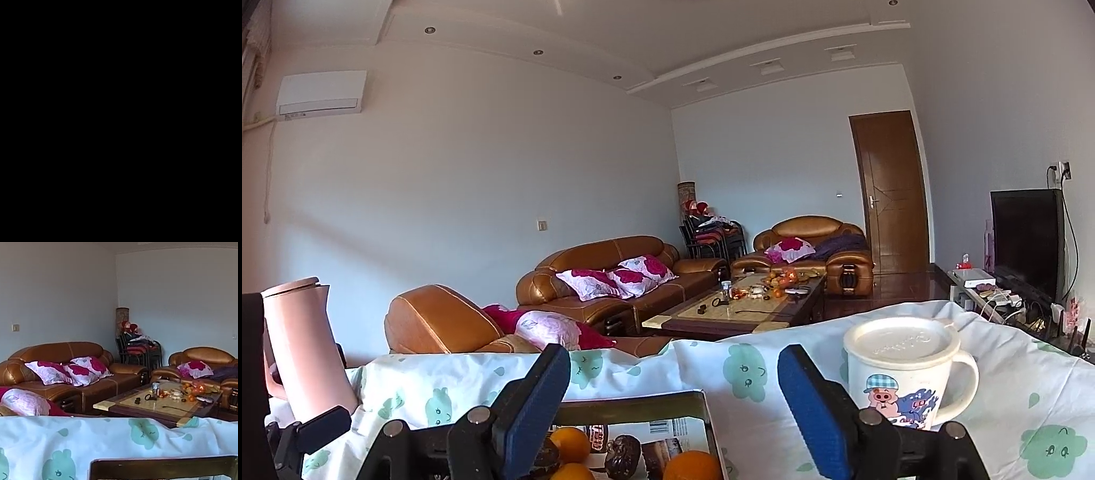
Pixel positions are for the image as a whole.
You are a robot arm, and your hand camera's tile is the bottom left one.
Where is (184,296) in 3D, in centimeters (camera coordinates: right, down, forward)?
(125.4, -127.6, 437.0)

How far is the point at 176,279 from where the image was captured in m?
4.420

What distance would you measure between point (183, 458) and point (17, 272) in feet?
10.259

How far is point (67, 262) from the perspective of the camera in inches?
143.08

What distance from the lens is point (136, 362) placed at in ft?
13.992

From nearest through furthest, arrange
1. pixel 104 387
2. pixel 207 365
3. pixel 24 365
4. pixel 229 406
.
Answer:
pixel 24 365 → pixel 104 387 → pixel 229 406 → pixel 207 365

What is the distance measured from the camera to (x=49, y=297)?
3288 mm

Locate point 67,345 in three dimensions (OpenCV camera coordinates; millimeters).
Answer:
(-709, -233, 3320)

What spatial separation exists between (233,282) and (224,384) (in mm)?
2082

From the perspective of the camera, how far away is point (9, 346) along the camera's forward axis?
2.700 meters

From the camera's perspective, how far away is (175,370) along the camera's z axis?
365.8 cm

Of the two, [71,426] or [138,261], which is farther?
[138,261]

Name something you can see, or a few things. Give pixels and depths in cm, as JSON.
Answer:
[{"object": "tabletop", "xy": [20, 470], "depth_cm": 26.6}]

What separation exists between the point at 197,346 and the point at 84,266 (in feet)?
7.982

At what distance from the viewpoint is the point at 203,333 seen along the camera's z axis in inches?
167.39

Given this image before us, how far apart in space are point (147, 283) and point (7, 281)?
282.6cm

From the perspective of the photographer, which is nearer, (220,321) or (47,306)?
(47,306)

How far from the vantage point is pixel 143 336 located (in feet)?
14.490
